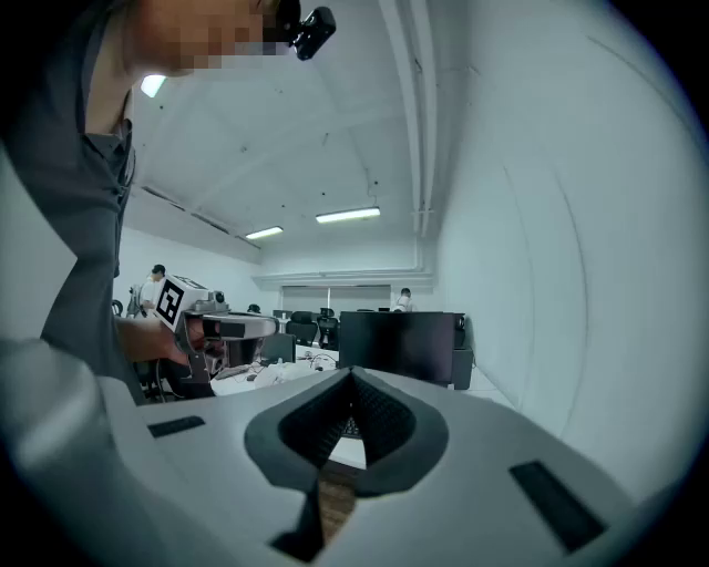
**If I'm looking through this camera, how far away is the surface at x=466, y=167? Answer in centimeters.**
Close to 122.0 centimeters.

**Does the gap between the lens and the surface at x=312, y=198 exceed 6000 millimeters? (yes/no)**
no

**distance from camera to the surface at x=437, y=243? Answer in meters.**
Roughly 3.419 meters.

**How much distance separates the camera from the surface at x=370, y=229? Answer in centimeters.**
The depth is 388.0 centimeters.

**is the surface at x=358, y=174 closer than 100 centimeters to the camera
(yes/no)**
no

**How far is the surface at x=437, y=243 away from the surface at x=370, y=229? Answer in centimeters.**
I'd say 156.9 centimeters.

